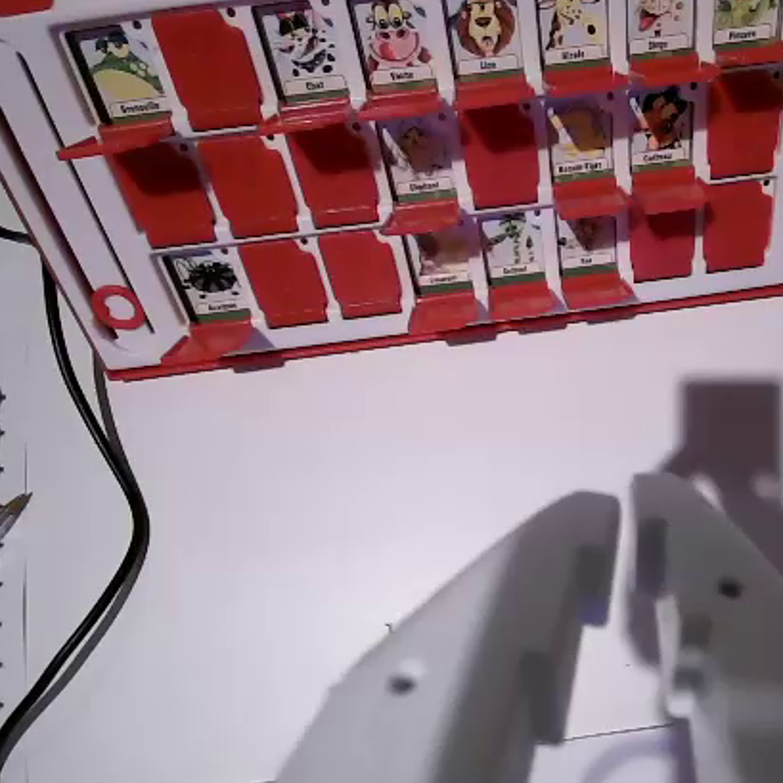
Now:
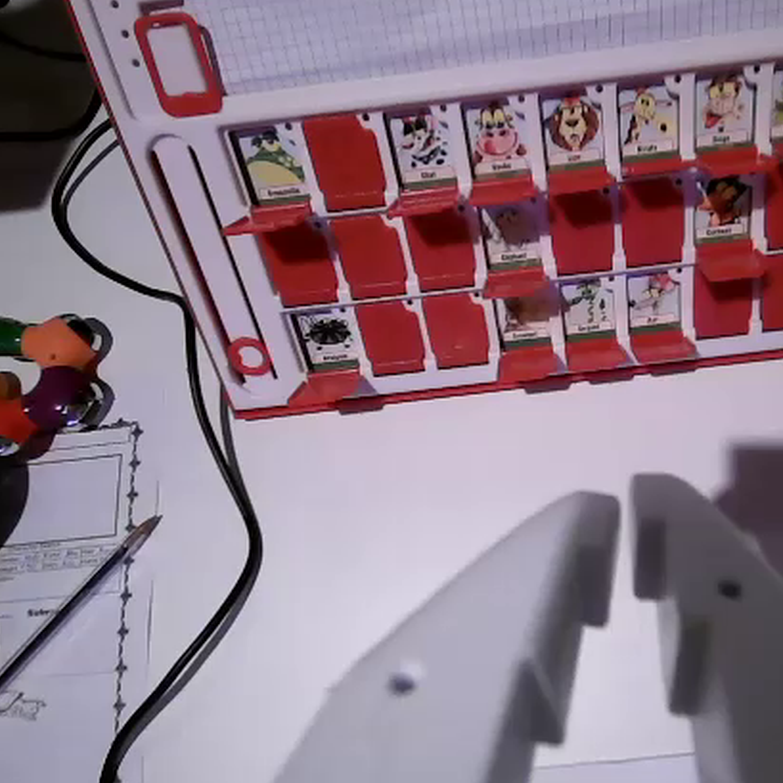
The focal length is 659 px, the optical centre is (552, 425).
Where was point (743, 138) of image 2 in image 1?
[683, 44]
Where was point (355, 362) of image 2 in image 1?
[245, 313]
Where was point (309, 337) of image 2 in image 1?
[189, 284]
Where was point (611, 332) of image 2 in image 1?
[540, 274]
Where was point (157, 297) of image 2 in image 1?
[9, 238]
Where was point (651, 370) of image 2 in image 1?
[586, 317]
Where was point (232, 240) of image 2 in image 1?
[80, 166]
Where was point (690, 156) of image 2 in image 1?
[622, 64]
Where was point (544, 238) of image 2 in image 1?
[457, 164]
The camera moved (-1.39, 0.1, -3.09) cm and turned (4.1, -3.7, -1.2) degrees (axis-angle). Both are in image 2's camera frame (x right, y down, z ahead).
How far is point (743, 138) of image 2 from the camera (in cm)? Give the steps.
Same point in image 1: (683, 44)
Lens distortion: small
Without the rotation = (683, 44) rotated by (-4.1, 3.7, 1.2) degrees = (729, 103)
Parallax in y = 103 - 138 = -35 px
Pixels from centre = 103 - 425 = -322 px
Depth = (focal length * move down - pixels from centre * move ahead) / parallax = (659 * 0.1 - (-322) * (-3.09)) / (-35) = (65.9 - 994.98) / (-35) = -929.08 / (-35) = 26.5 cm
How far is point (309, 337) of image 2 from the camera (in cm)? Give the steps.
Same point in image 1: (189, 284)
Lens distortion: small
Without the rotation = (189, 284) rotated by (-4.1, 3.7, 1.2) degrees = (249, 330)
Parallax in x = 249 - 309 = -60 px
Pixels from centre = 249 - 552 = -303 px
Depth = (focal length * move right - pixels from centre * move ahead) / parallax = (659 * (-1.39) - (-303) * (-3.09)) / (-60) = (-916.01 - 936.27) / (-60) = -1852.28 / (-60) = 30.9 cm
